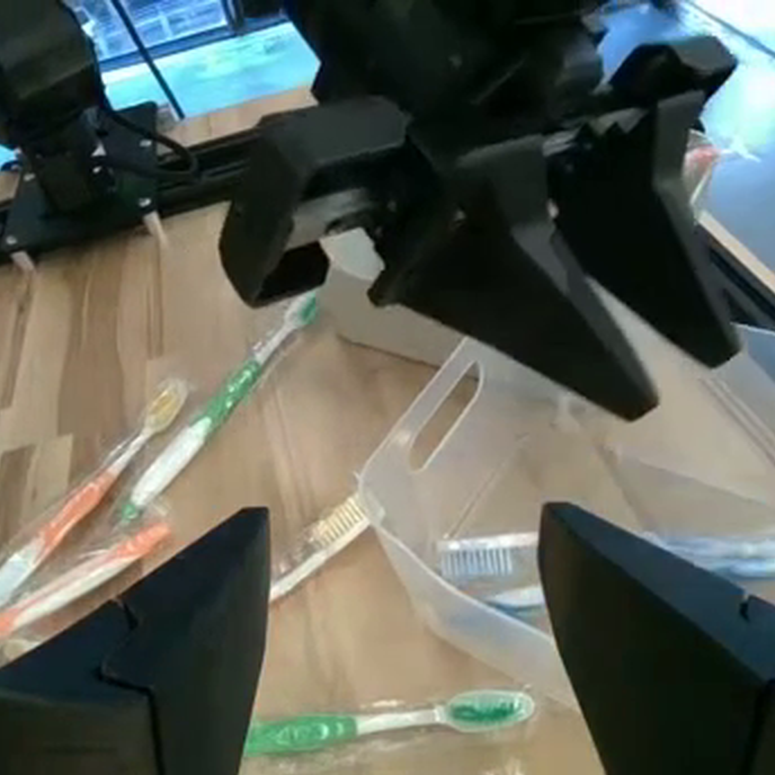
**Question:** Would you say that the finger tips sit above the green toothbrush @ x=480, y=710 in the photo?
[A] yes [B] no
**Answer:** A

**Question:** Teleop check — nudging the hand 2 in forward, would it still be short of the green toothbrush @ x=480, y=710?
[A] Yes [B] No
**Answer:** A

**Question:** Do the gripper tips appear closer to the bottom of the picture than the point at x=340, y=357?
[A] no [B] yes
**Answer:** B

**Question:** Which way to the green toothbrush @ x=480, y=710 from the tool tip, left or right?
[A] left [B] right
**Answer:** B

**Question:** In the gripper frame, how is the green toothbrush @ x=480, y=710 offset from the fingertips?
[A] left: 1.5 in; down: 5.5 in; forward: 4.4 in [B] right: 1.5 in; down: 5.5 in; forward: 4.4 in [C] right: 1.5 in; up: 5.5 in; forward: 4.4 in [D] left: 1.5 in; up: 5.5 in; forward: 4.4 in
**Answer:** B

